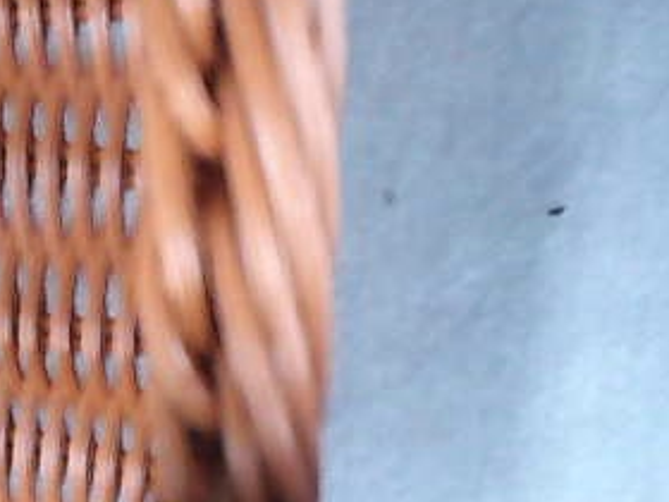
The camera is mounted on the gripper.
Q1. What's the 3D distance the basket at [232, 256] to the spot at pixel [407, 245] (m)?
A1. 0.27 m.

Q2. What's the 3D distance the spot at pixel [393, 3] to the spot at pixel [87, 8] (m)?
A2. 0.19 m.

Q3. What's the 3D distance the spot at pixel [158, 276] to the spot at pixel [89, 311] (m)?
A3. 0.09 m.

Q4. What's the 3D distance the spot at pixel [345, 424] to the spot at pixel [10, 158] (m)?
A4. 0.19 m.

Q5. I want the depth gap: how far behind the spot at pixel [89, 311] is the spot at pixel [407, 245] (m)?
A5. 0.18 m.

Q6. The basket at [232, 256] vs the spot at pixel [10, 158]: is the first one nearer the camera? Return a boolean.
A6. True

